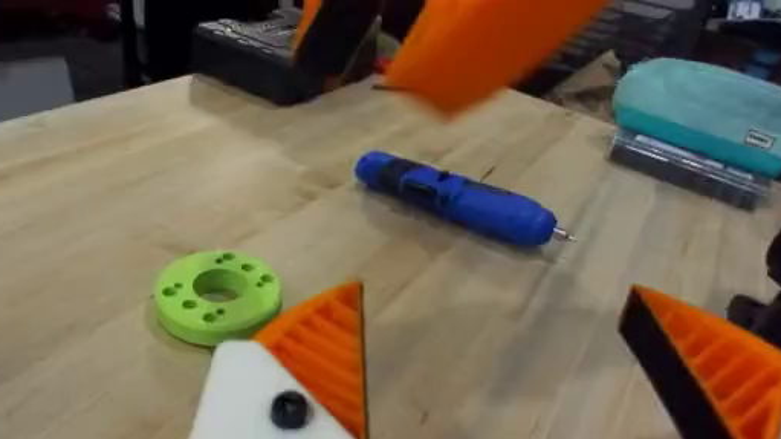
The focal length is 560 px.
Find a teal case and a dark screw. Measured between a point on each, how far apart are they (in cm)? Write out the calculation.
Teal case: pixel (703, 107), depth ≈ 71.2 cm
Dark screw: pixel (289, 404), depth ≈ 15.1 cm
Offset in the image plane ≈ 52.0 cm
Depth offset = 71.2 - 15.1 = 56.1 cm
Straight-line distance = √(offset in the image plane² + depth offset²) = √(52.0² + 56.1²) = 76.5 cm
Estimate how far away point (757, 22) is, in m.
1.391
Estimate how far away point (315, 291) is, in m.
0.441
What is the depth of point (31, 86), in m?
1.372
